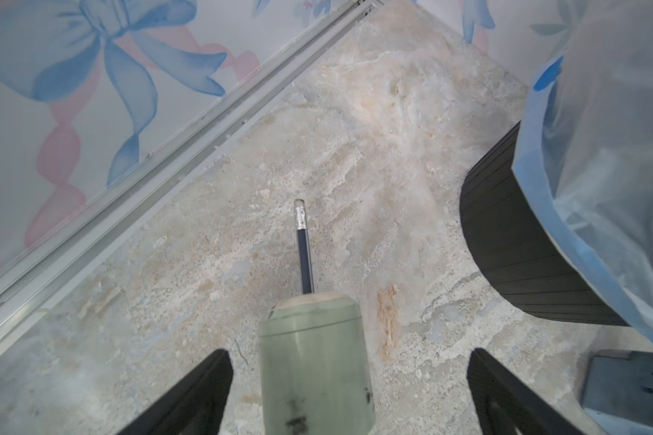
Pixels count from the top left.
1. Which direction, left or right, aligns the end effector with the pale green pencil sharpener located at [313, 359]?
Left, I think.
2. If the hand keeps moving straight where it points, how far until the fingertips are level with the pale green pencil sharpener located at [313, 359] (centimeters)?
1.0 centimeters or so.
